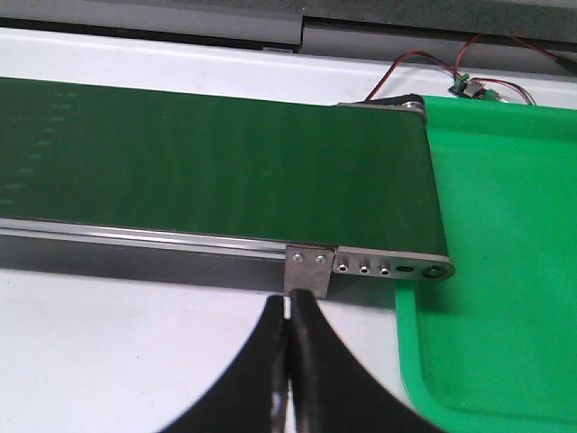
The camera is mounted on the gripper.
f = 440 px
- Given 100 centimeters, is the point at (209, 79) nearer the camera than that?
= Yep
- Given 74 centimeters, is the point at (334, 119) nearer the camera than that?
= Yep
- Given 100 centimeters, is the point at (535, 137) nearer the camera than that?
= Yep
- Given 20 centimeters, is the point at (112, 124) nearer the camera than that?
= Nope
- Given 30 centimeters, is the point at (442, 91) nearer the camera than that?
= Nope
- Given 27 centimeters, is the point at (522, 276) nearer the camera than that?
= Nope
